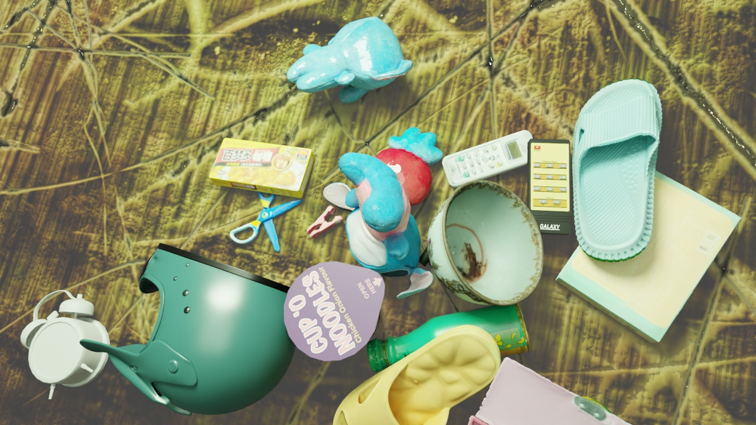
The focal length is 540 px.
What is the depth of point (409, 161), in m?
0.764
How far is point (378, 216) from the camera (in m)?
0.670
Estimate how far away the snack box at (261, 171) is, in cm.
84.7
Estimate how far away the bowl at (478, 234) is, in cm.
70.4
